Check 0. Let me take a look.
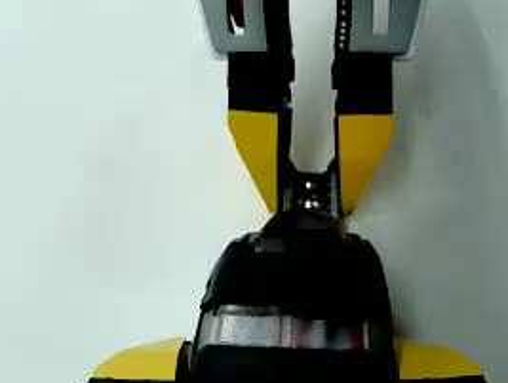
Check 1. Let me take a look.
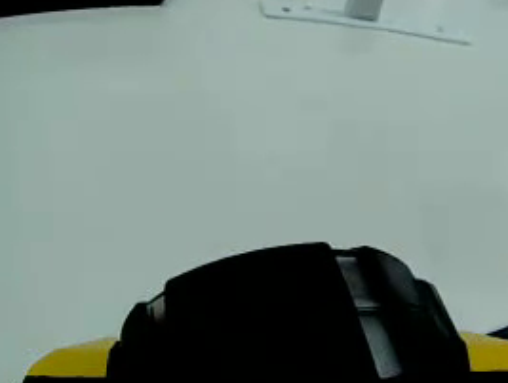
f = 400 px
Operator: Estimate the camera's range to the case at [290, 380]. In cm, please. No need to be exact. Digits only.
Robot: 6
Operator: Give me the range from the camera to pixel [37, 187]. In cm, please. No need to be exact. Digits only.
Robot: 19
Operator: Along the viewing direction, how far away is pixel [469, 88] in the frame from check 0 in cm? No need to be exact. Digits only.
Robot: 20
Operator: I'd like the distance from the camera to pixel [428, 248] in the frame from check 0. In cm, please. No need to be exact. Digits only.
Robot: 16
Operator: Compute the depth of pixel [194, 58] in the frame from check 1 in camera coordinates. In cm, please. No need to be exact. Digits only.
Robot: 32
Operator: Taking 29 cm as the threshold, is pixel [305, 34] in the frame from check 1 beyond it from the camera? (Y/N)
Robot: Y
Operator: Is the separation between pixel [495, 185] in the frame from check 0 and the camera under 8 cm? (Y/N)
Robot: N
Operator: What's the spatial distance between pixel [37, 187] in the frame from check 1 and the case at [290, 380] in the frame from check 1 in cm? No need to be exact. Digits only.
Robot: 18
